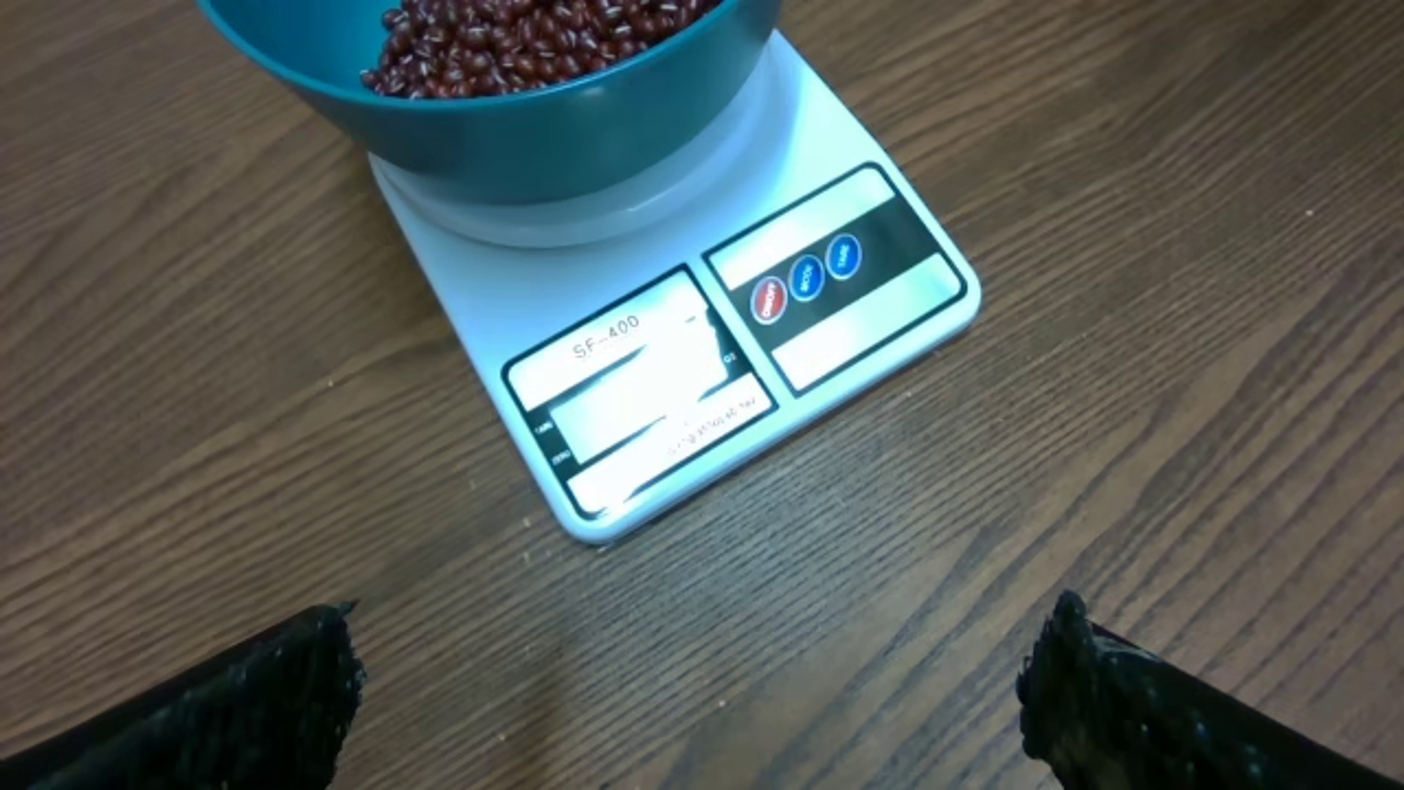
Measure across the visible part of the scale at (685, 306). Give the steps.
Real size ≈ 15.2 cm
Edges: (471, 361), (871, 136)
Size in the image = √((871 - 471)² + (361 - 136)²) = 459 px
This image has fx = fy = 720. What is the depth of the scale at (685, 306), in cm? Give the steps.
Depth = focal length × real size / size in the image = 720 × 15.2 / 459 = 23.8 cm
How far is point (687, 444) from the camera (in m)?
0.214
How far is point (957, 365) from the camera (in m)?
0.234
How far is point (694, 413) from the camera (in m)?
0.217
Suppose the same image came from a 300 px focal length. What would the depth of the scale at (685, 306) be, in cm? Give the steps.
Depth = focal length × real size / size in the image = 300 × 15.2 / 459 = 9.9 cm
